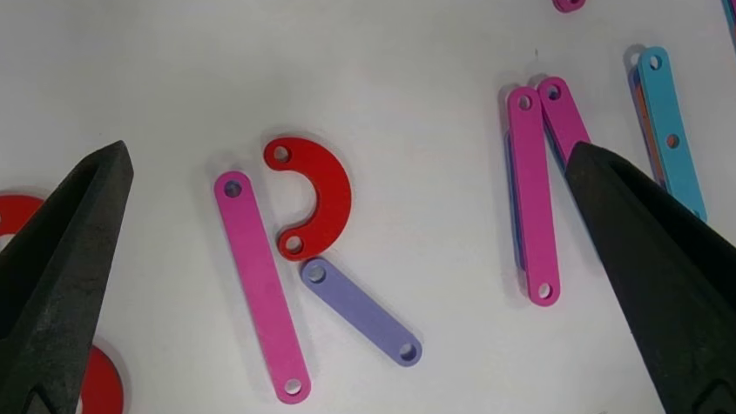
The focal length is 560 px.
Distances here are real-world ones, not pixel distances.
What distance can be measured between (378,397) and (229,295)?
10.6cm

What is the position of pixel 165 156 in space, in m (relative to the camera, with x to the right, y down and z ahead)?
(-0.109, -0.027, 0.292)

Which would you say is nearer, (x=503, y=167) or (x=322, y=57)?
(x=322, y=57)

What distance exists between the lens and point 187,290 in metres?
0.30

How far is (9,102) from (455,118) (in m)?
0.24

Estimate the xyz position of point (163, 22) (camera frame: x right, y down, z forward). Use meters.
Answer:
(-0.110, -0.100, 0.289)

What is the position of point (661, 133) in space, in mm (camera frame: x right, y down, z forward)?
(181, -46, 365)

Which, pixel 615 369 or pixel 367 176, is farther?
pixel 615 369

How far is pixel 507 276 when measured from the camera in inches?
13.82

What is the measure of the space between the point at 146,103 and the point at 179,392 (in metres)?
0.16

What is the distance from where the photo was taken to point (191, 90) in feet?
0.96

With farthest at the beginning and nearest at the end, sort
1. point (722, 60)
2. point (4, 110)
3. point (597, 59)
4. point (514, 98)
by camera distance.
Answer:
point (722, 60), point (597, 59), point (514, 98), point (4, 110)

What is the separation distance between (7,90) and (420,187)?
230 millimetres

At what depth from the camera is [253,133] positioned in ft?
1.00

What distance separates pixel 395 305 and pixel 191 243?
0.12 m

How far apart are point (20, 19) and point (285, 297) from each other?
20.1cm

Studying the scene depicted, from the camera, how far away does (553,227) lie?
0.35 metres

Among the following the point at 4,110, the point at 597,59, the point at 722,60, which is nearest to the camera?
the point at 4,110

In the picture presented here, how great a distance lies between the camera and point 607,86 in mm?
364

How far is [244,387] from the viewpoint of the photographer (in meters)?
0.31

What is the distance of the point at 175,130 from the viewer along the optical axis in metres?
0.29

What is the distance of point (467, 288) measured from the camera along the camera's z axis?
344 millimetres
